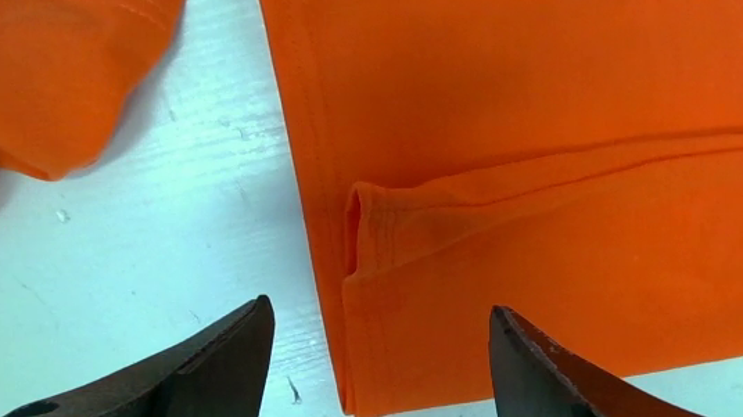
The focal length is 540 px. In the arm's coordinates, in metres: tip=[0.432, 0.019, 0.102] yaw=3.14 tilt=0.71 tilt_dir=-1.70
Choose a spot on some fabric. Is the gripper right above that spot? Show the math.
Fabric: pixel (60, 33)
Where the gripper would land: (369, 269)
Gap right in the image ≈ -0.106 m
Gap up in the image ≈ 0.084 m
Image right, in the arm's axes = (cos(yaw), sin(yaw)) = (cos(3.14), sin(3.14)) = (-1.000, 0.002)
Image up, in the arm's axes = (-sin(yaw), cos(yaw)) = (-0.002, -1.000)
Move = gap right × image right + gap up × image up = -0.106 × (-1.000, 0.002) + 0.084 × (-0.002, -1.000) = (0.106, -0.084) m
Goal = tip + move = (0.432, 0.019) + (0.106, -0.084) = (0.538, -0.065) m
Distance to move = √(0.106² + (-0.084)²) = 0.135 m
Lined up (within 0.02 m)? 0.135 ≥ 0.02, so no
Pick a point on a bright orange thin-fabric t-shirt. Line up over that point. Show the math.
Bright orange thin-fabric t-shirt: pixel (574, 122)
Where the gripper would land: (369, 269)
Gap right in the image ≈ 0.089 m
Gap up in the image ≈ 0.059 m
Image right, in the arm's axes = (cos(yaw), sin(yaw)) = (cos(3.14), sin(3.14)) = (-1.000, 0.002)
Image up, in the arm's axes = (-sin(yaw), cos(yaw)) = (-0.002, -1.000)
Move = gap right × image right + gap up × image up = 0.089 × (-1.000, 0.002) + 0.059 × (-0.002, -1.000) = (-0.089, -0.059) m
Goal = tip + move = (0.432, 0.019) + (-0.089, -0.059) = (0.343, -0.040) m
Distance to move = √((-0.089)² + (-0.059)²) = 0.107 m
Lined up to begin with (within 0.02 m)? 0.107 ≥ 0.02, so no
